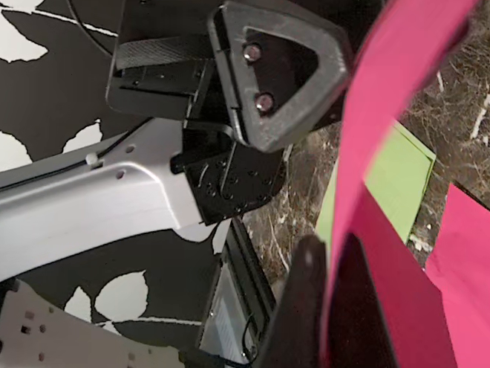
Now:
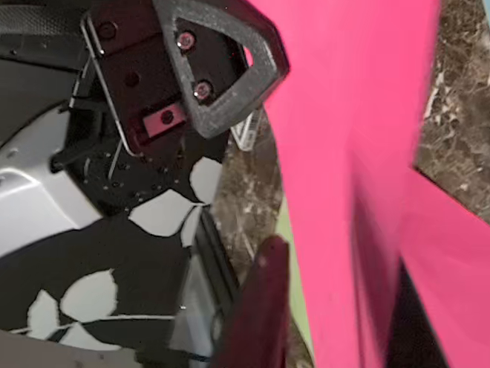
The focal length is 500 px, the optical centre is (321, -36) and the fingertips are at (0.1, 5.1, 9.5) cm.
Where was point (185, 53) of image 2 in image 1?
[252, 65]
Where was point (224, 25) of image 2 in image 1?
[298, 35]
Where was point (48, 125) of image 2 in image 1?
[160, 128]
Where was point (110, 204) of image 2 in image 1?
[212, 210]
